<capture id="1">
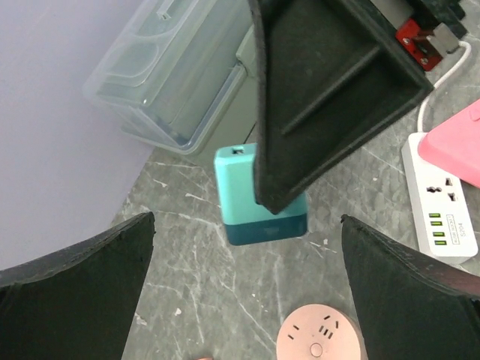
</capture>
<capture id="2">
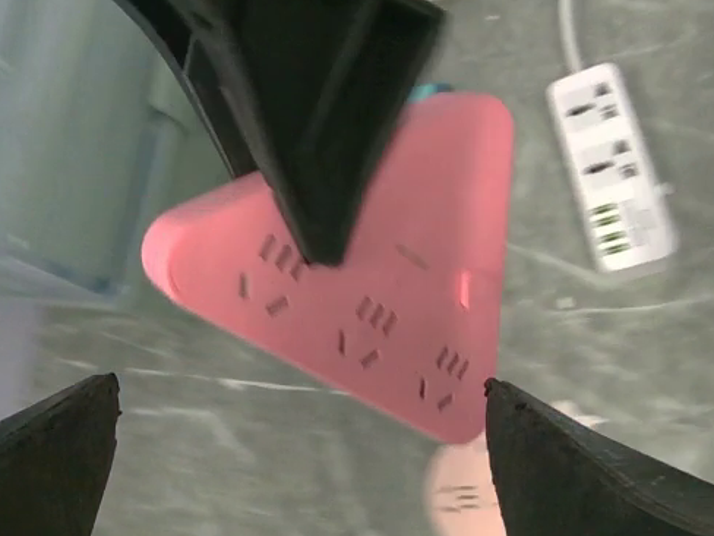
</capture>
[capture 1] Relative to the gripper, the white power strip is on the right.
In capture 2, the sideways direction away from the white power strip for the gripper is left.
